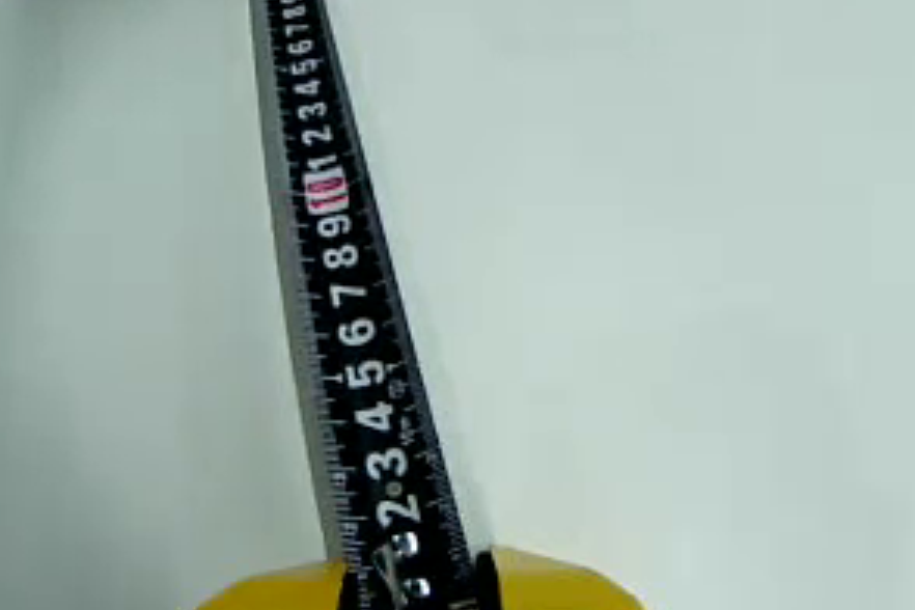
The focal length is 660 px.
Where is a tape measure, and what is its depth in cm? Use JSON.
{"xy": [396, 530], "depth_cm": 12.1}
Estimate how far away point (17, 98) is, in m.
0.214
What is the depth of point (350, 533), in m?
0.122
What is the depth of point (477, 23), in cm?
21.3
